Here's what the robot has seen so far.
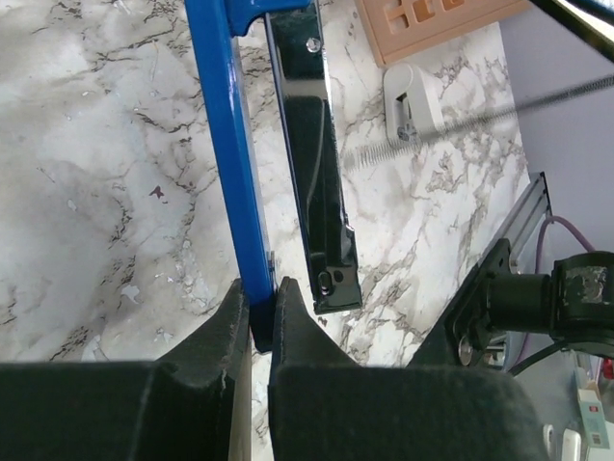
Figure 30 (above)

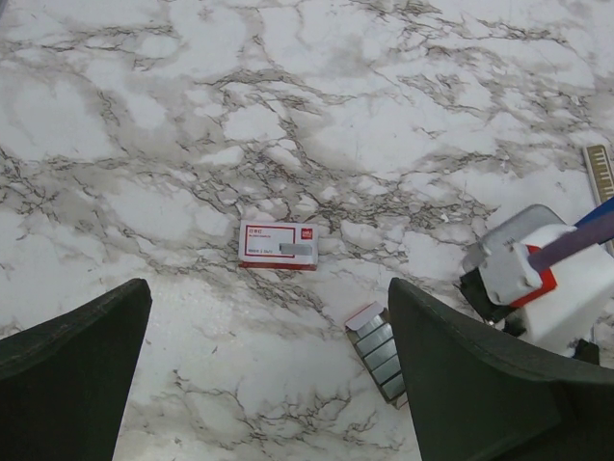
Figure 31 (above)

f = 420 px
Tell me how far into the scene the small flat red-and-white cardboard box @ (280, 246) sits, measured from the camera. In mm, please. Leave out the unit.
356
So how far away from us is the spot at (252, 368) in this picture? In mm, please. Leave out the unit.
345
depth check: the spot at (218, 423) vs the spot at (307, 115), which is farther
spot at (307, 115)
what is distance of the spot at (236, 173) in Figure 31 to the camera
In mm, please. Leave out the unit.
385
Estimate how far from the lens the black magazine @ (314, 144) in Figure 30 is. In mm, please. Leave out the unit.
115
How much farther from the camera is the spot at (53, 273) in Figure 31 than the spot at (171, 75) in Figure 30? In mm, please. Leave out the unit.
143
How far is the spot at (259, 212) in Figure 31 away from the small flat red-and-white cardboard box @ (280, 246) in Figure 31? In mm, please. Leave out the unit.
42
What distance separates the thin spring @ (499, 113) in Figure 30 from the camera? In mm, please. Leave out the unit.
570
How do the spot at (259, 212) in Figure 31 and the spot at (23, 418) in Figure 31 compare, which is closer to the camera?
spot at (23, 418) in Figure 31
